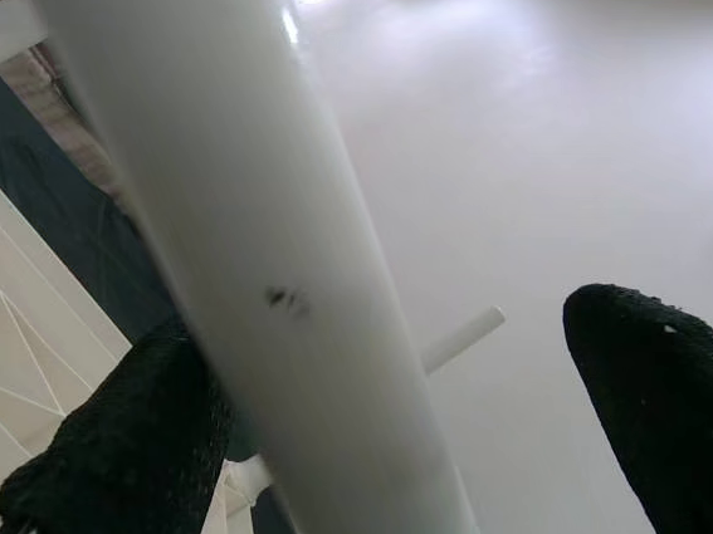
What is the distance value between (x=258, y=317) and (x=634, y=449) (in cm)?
5.9

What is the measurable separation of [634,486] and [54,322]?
421 mm

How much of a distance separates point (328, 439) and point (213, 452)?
0.70 inches

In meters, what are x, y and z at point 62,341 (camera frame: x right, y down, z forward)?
(-0.227, 0.057, 0.398)

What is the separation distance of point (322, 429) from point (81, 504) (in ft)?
0.10

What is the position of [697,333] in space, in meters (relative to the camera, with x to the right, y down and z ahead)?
(0.048, 0.009, 0.070)

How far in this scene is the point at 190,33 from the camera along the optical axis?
64 mm

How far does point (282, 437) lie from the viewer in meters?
0.08

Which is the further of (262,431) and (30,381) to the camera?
(30,381)

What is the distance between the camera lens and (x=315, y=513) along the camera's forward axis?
0.269 ft

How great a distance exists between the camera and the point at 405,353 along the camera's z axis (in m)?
0.08

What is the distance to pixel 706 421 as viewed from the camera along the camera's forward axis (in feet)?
0.20

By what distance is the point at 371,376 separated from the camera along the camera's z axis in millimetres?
74

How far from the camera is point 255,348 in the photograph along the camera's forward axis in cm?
6.9

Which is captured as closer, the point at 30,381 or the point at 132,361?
the point at 132,361

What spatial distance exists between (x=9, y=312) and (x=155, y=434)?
0.33 meters

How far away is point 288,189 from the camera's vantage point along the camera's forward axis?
2.63 inches

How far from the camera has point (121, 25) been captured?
0.07 meters

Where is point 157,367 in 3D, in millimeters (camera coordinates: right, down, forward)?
(-27, 14, 70)

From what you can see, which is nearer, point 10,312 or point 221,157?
point 221,157
